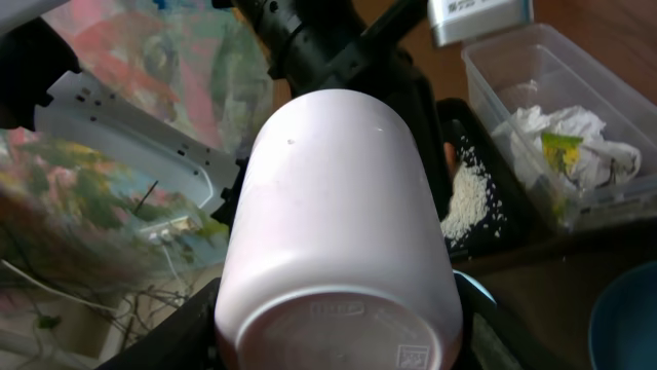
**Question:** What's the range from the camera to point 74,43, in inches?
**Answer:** 32.5 in

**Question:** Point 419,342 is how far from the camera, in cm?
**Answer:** 6.7 cm

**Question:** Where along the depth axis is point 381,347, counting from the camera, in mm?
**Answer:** 67 mm

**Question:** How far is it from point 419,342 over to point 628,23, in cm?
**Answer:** 79.8 cm

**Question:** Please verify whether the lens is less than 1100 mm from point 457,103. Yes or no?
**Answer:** yes

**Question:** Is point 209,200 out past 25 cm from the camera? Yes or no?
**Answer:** yes

